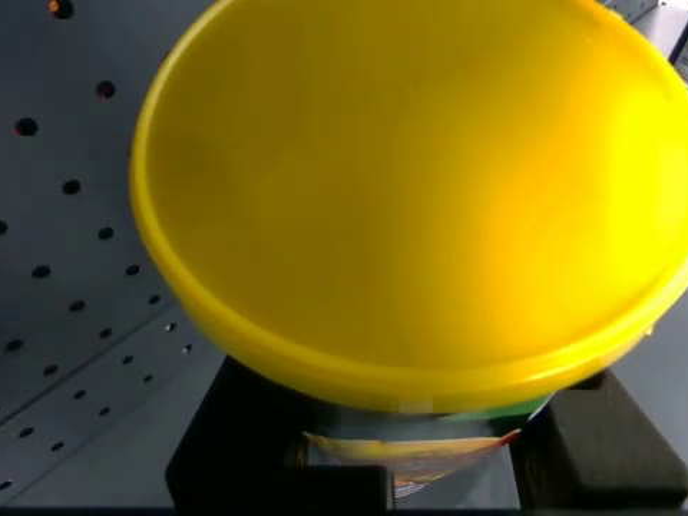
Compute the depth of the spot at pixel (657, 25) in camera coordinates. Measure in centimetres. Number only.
40.0
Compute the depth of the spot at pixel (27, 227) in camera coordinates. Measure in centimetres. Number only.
17.8
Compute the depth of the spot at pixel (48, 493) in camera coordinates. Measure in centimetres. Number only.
23.4
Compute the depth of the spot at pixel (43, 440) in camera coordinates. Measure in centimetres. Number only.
23.0
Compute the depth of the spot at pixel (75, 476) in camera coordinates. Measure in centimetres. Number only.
23.7
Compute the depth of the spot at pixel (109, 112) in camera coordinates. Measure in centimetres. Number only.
17.3
